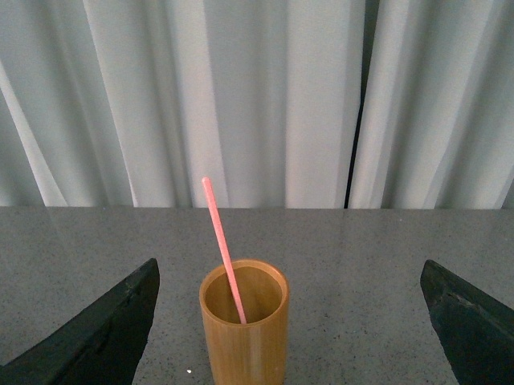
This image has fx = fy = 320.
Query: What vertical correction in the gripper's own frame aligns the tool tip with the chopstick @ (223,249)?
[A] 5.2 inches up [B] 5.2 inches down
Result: B
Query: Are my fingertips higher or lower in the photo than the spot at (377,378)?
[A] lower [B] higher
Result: B
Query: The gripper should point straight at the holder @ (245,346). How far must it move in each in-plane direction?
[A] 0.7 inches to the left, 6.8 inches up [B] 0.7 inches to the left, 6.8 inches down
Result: B
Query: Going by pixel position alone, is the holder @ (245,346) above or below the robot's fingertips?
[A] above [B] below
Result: B
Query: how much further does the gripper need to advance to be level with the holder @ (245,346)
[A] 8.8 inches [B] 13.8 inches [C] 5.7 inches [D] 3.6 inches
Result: D
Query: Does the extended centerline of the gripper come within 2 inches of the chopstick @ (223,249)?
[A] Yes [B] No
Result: B
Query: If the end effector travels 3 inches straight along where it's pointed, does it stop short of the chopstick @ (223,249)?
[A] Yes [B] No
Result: A
